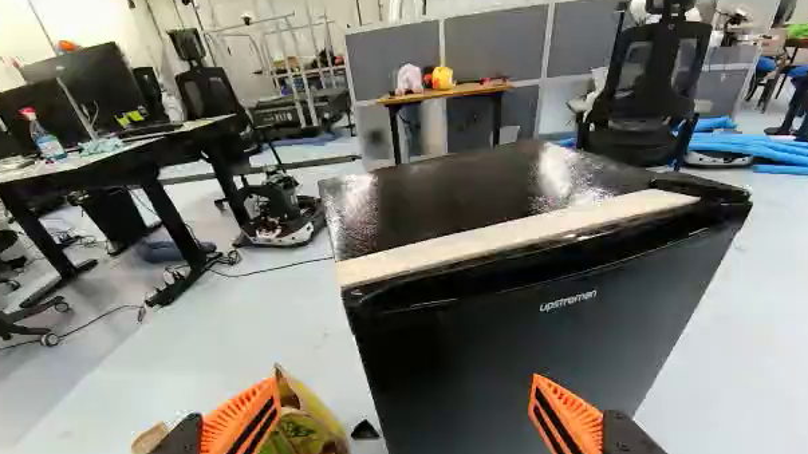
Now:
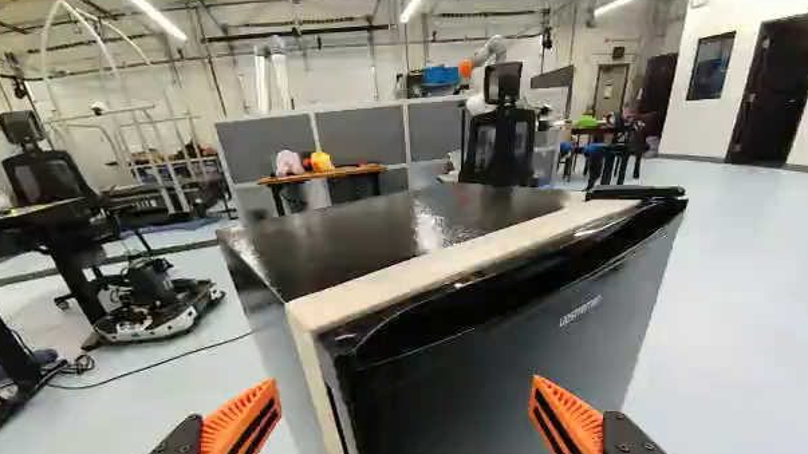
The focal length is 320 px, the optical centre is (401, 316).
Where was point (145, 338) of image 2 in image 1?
[276, 244]
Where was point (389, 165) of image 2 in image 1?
[518, 81]
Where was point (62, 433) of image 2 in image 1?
[218, 307]
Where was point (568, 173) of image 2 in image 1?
[767, 99]
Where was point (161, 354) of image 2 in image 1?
[286, 259]
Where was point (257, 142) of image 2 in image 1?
[382, 54]
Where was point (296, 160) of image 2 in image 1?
[417, 75]
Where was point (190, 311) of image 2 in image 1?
[309, 226]
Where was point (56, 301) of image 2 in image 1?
[216, 203]
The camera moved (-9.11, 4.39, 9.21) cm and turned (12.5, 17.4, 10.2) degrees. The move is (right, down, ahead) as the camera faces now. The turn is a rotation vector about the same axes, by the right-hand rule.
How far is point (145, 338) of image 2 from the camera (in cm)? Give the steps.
Same point in image 1: (276, 244)
Lens distortion: small
Corrected for the turn = (276, 244) rotated by (-12.5, -17.4, -10.2) degrees = (142, 345)
Parallax in y = 345 - 338 = 7 px, too small to triangulate
Estimated depth ≈ 173.0 cm
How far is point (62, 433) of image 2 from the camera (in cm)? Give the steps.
Same point in image 1: (218, 307)
Lens distortion: too large to triangulate
Estimated depth ≈ 120.5 cm
